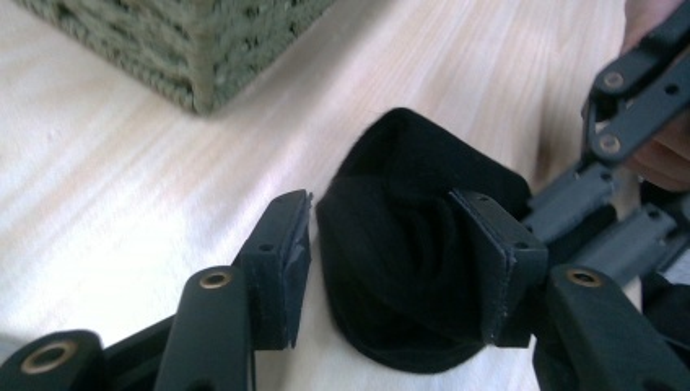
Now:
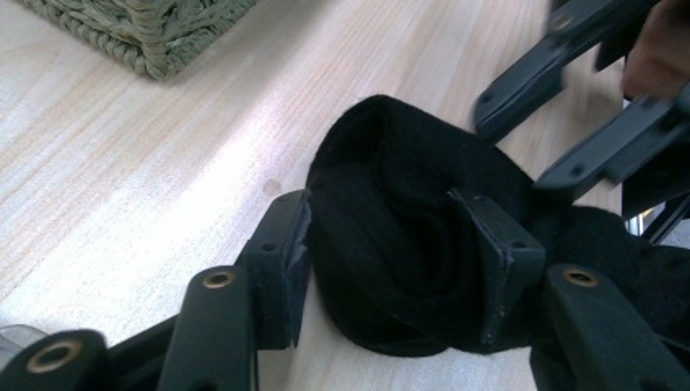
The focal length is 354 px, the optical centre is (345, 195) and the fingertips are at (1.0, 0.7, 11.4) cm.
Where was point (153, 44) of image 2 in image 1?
[204, 84]
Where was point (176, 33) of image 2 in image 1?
[224, 72]
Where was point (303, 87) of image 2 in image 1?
[336, 122]
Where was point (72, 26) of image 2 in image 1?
[128, 65]
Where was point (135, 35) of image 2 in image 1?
[189, 75]
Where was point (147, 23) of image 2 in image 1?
[201, 66]
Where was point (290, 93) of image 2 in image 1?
[324, 128]
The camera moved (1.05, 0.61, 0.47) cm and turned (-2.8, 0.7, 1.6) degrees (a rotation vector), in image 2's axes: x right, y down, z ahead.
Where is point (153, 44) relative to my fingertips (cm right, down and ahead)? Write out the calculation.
Same point in image 1: (204, 84)
Lens distortion: small
Corrected for the turn = (204, 84) rotated by (2.8, -0.7, -1.6) degrees = (193, 68)
Shift in x = 193 - 153 = 40 px
Pixels from centre = 193 - 345 = -152 px
Depth = (focal length · move right - pixels from centre · move ahead) / shift = (354 · 1.05 - (-152) · 0.47) / 40 = (371.7 - (-71.44)) / 40 = 443.14 / 40 = 11.1 cm
Right of the camera = (x - centre x) · depth / focal length = (153 - 345) · 11.1 / 354 = -6.0 cm
Down from the camera = (y - centre y) · depth / focal length = (44 - 195) · 11.1 / 354 = -4.7 cm
Offset = (right, down, depth) - fingertips = (-6.0, -4.7, 11.1) - (1.0, 0.7, 11.4) = (-7.0, -5.4, -0.3) cm
Between the fingers? no
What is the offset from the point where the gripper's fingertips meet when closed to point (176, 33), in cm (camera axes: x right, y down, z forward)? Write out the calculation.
Same point in image 1: (224, 72)
Lens distortion: small
Corrected for the turn = (224, 72) rotated by (2.8, -0.7, -1.6) degrees = (213, 55)
Shift in x = 213 - 176 = 37 px
Pixels from centre = 213 - 345 = -132 px
Depth = (focal length · move right - pixels from centre · move ahead) / shift = (354 · 1.05 - (-132) · 0.47) / 37 = (371.7 - (-62.04)) / 37 = 433.74 / 37 = 11.7 cm
Right of the camera = (x - centre x) · depth / focal length = (176 - 345) · 11.7 / 354 = -5.6 cm
Down from the camera = (y - centre y) · depth / focal length = (33 - 195) · 11.7 / 354 = -5.4 cm
Offset = (right, down, depth) - fingertips = (-5.6, -5.4, 11.7) - (1.0, 0.7, 11.4) = (-6.6, -6.1, 0.3) cm
Between the fingers? no
